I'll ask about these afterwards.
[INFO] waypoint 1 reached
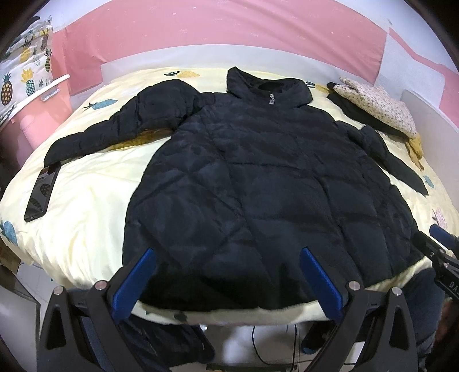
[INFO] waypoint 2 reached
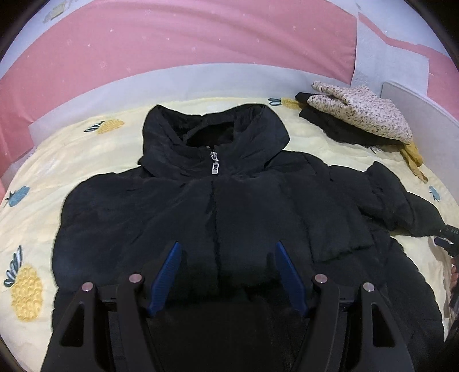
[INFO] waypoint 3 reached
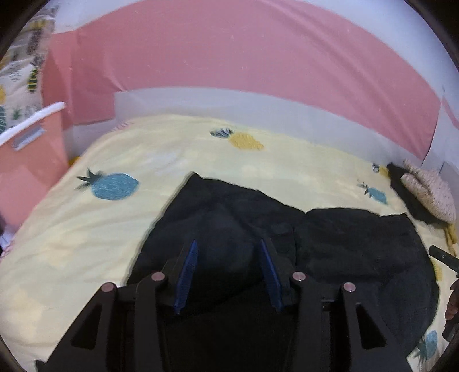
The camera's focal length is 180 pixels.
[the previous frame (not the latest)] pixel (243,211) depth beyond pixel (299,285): 0.110 m.
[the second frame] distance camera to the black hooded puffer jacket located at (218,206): 0.184 m.
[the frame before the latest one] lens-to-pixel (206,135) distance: 0.273 m.
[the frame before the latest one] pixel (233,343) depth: 0.101 m.
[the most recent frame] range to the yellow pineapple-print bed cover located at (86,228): 0.221 m.
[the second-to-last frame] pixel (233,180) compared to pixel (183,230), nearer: Pixel (183,230).
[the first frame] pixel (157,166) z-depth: 0.220 m.
